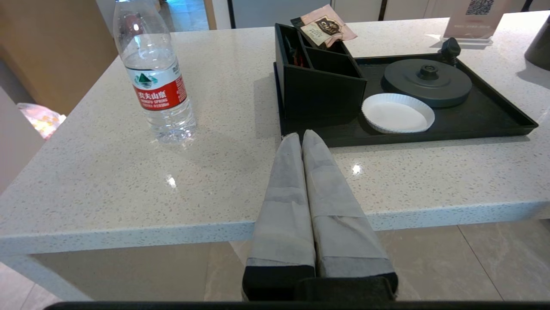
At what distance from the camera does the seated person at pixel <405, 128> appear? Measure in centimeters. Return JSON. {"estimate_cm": null}
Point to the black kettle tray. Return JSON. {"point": [485, 118]}
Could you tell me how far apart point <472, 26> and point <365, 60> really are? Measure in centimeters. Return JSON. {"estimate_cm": 27.9}
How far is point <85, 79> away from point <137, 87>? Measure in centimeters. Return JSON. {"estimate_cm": 239.6}
